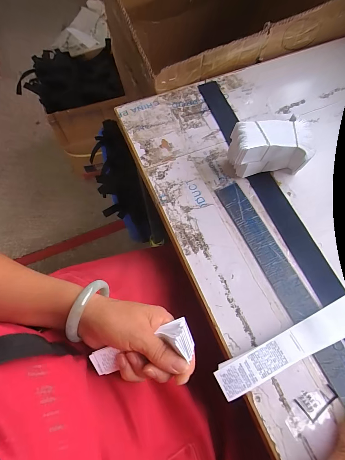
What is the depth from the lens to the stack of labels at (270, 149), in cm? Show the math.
Edge pixels: (227, 156), (314, 150)
Actual size parallel to the image plane ≈ 13.1 cm
Size in the image = √((314 − 227)² + (156 − 150)²) = 87 px
Focal length ≈ 260 px
Distance = focal length × actual size / size in the image = 260 × 13.1 / 87 = 39.1 cm
